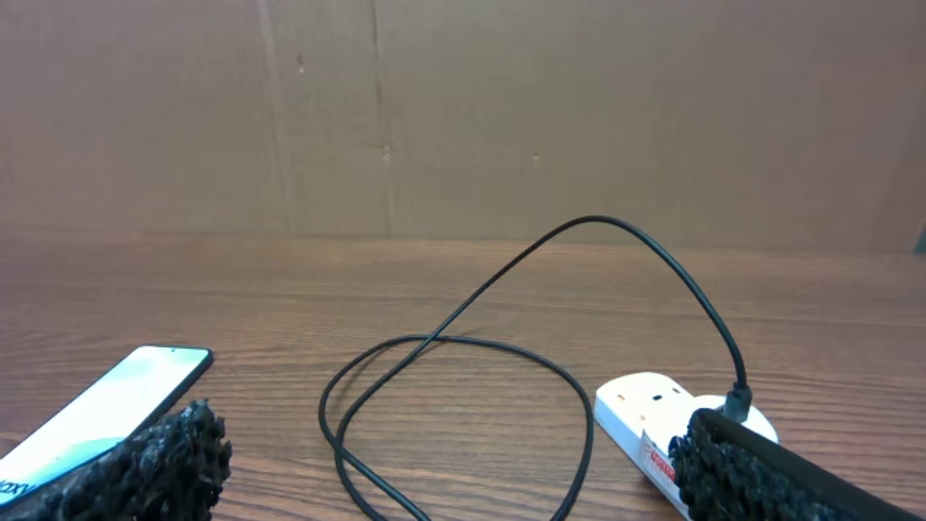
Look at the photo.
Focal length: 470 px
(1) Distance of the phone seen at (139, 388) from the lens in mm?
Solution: Approximately 372 mm.
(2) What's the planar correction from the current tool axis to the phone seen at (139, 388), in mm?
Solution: The gripper should go 257 mm left and 178 mm down.
